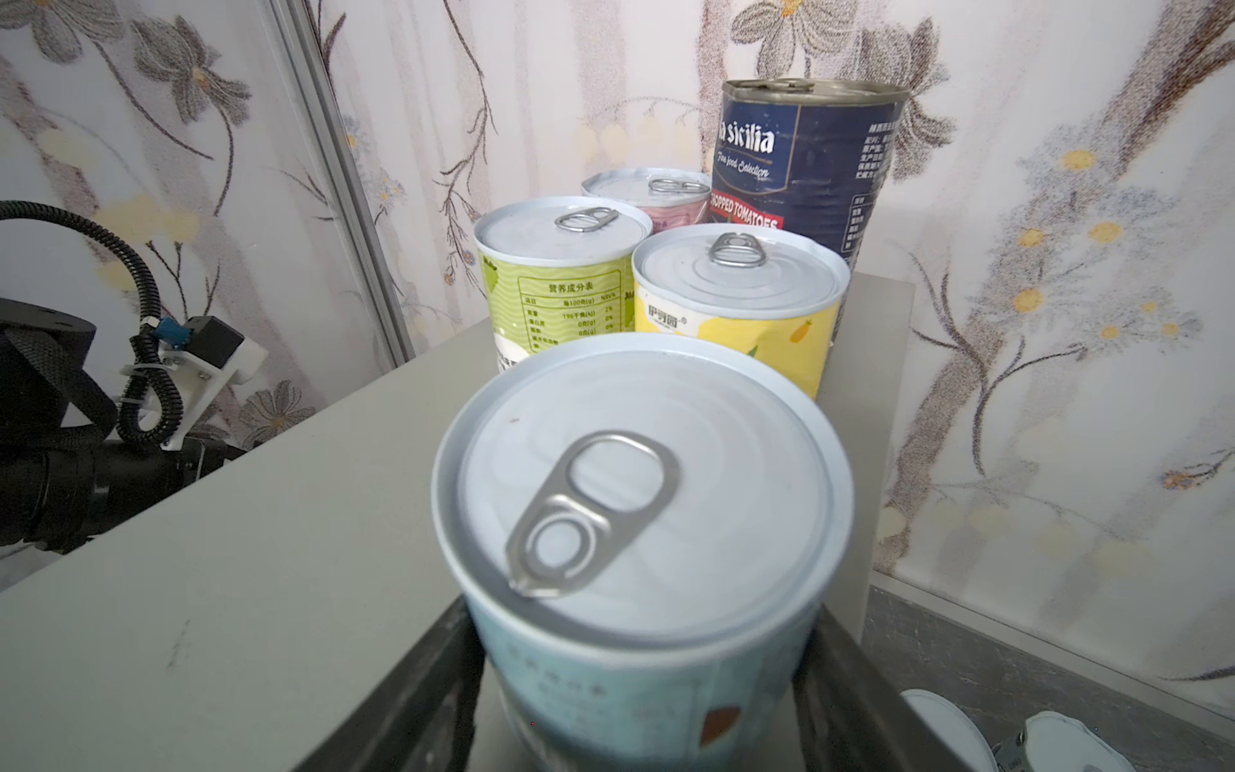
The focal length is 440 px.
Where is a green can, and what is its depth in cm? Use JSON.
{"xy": [555, 248], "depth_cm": 17.4}
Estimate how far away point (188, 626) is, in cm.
11.5
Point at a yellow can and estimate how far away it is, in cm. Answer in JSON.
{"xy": [748, 287], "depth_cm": 14.5}
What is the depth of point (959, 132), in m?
0.33
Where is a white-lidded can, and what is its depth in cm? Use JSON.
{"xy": [645, 480], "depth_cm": 7.5}
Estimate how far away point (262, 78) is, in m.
0.55
